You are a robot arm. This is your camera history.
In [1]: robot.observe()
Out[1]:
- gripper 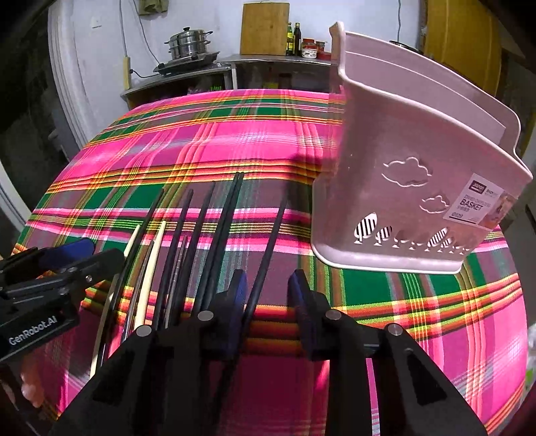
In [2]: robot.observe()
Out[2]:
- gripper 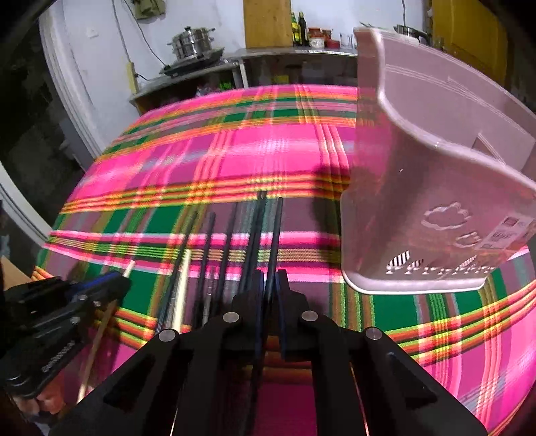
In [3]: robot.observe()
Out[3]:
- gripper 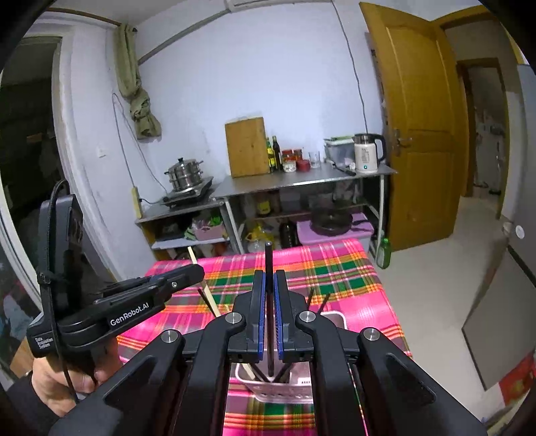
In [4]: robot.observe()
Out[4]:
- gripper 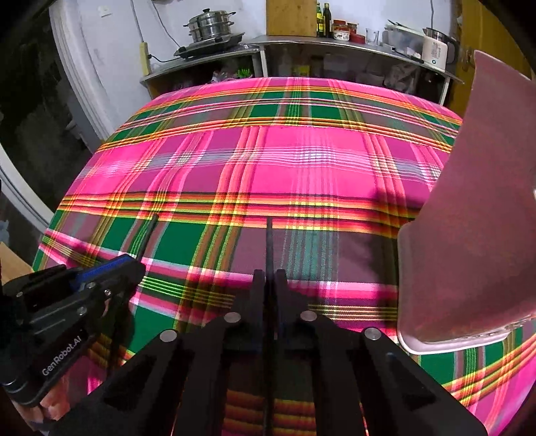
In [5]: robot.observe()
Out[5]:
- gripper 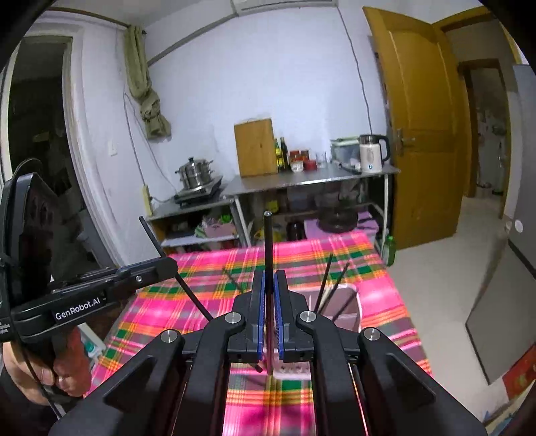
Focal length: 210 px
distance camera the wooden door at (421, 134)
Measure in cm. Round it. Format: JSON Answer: {"estimate_cm": 106}
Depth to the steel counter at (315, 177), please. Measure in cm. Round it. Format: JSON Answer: {"estimate_cm": 128}
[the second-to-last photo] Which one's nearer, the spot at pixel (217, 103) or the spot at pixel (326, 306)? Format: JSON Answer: {"estimate": "spot at pixel (326, 306)"}
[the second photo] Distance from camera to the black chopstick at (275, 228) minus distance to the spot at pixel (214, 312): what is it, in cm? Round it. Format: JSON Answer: {"estimate_cm": 3}
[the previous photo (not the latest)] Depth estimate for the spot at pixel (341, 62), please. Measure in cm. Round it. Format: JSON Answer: {"estimate_cm": 93}
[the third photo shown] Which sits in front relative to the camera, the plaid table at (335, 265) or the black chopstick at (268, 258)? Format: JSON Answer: {"estimate": "black chopstick"}
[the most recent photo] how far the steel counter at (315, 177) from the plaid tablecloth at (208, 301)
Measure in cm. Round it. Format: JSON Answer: {"estimate_cm": 104}
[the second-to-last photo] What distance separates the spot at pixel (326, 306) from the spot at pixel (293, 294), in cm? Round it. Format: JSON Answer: {"estimate_cm": 3}
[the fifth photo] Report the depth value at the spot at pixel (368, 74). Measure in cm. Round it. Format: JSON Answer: {"estimate_cm": 120}
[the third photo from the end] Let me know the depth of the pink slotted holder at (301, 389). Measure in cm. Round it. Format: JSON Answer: {"estimate_cm": 21}
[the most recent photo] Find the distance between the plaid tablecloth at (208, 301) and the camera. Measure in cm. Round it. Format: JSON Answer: {"estimate_cm": 51}
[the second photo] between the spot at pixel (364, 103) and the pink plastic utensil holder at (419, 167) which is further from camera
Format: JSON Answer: {"estimate": "spot at pixel (364, 103)"}
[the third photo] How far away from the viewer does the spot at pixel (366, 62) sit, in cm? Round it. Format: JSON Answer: {"estimate_cm": 111}
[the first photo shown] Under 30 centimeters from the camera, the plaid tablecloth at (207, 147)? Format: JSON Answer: {"estimate": true}
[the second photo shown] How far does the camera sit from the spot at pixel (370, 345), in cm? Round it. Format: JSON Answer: {"estimate_cm": 6}
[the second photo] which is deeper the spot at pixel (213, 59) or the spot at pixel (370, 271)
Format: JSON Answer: {"estimate": "spot at pixel (213, 59)"}
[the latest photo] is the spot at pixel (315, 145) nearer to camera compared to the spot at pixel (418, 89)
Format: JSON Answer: {"estimate": false}
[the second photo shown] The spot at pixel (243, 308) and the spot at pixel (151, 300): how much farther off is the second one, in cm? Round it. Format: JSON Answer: {"estimate_cm": 5}
